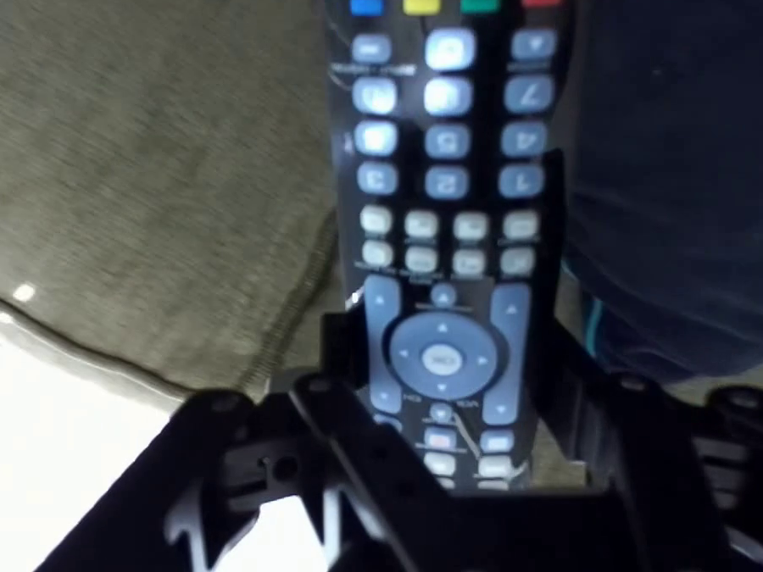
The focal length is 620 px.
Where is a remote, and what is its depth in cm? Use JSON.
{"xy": [447, 30], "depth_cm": 10.9}
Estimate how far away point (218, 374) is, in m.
0.389
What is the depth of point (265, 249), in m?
0.387
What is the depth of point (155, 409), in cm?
39.3
